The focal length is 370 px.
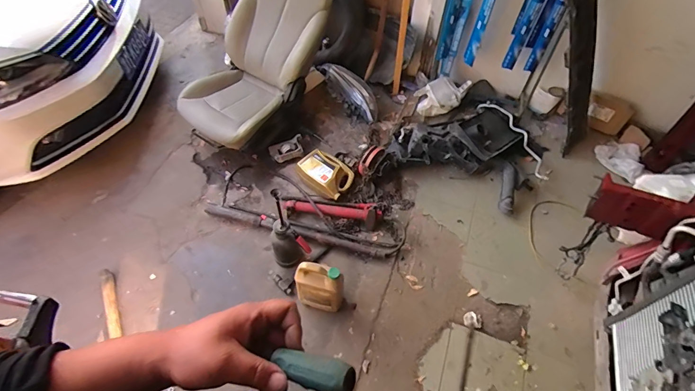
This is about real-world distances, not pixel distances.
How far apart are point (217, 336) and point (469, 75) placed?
2.216 m

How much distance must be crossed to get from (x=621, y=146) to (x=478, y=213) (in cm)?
104.3

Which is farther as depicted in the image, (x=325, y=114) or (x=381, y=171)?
(x=325, y=114)

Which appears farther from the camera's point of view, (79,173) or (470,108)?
(470,108)

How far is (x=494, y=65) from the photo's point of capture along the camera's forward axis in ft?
7.082

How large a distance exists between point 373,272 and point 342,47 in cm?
159.6

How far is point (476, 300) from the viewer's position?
161.1 cm

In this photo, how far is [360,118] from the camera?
207.8 cm

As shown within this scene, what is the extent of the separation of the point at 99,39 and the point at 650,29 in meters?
2.858

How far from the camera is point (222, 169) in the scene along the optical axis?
2.043 meters

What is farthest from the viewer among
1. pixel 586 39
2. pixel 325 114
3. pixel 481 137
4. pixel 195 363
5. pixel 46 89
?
pixel 325 114

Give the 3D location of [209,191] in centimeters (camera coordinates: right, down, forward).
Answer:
(-71.5, -2.1, 189.8)

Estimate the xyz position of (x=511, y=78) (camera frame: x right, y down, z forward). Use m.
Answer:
(0.979, -0.700, 2.181)

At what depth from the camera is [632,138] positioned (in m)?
2.154

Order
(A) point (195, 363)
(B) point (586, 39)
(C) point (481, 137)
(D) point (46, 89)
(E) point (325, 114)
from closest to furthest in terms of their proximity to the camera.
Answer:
(A) point (195, 363)
(D) point (46, 89)
(B) point (586, 39)
(C) point (481, 137)
(E) point (325, 114)

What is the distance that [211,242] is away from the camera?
5.647 ft

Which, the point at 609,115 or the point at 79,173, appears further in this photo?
the point at 609,115

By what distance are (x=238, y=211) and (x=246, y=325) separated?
4.940 feet

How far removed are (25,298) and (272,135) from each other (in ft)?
4.510

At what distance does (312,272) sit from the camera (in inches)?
55.49

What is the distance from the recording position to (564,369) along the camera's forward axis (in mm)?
1427

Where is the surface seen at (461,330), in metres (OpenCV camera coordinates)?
(0.479, 0.568, 1.536)

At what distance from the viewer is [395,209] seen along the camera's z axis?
1.895m
